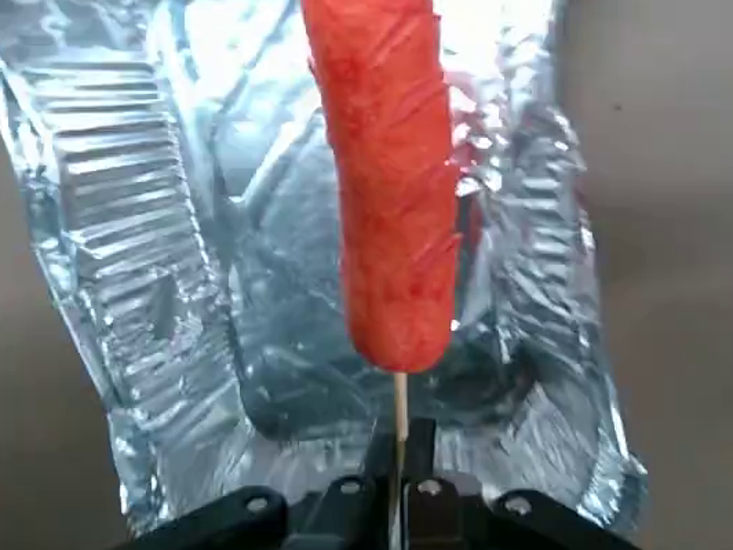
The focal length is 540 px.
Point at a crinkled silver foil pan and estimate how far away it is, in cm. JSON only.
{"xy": [197, 279], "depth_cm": 19.6}
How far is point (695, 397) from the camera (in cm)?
20.5
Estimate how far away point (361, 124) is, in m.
0.112
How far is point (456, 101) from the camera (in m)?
0.174
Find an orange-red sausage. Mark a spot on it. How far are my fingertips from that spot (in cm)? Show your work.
Where the fingertips would meet: pixel (406, 445), depth ≈ 15.6 cm
Orange-red sausage: pixel (383, 156), depth ≈ 11.6 cm
Ahead = object depth - fingertip depth = 11.6 - 15.6 = -4.0 cm
Right of the fingertips ≈ -0.3 cm
Down from the fingertips ≈ -7.6 cm
Distance = sqrt(ahead^2 + right^2 + down^2) = sqrt((-4.0)^2 + (-0.3)^2 + (-7.6)^2) = 8.6 cm
